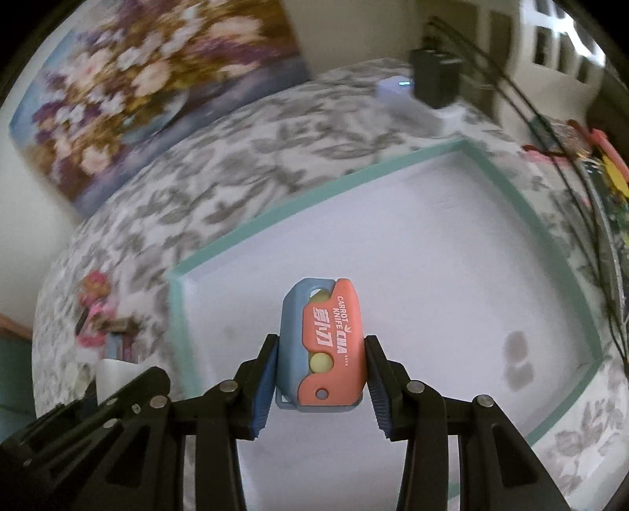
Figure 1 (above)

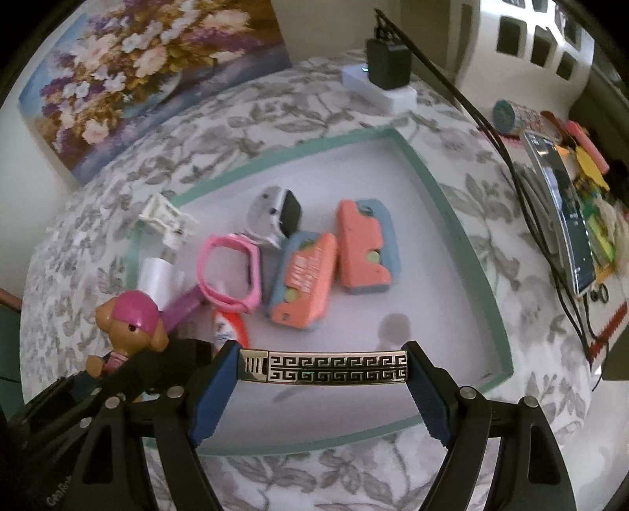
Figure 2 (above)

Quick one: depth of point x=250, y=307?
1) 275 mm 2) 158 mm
2
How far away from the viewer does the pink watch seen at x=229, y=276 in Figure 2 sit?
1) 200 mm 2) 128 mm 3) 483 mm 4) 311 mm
1
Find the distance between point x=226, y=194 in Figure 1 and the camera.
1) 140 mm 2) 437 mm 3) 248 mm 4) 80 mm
3
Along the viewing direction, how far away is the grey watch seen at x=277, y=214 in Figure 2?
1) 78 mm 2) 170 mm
2
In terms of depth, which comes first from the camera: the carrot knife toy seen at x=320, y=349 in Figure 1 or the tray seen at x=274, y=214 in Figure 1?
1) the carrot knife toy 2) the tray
1
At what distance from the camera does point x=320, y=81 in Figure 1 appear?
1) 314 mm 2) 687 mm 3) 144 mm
1
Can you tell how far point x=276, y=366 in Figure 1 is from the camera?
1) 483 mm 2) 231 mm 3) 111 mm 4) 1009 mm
3
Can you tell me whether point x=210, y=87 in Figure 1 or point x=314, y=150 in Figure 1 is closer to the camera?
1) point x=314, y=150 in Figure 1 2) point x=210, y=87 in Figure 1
1
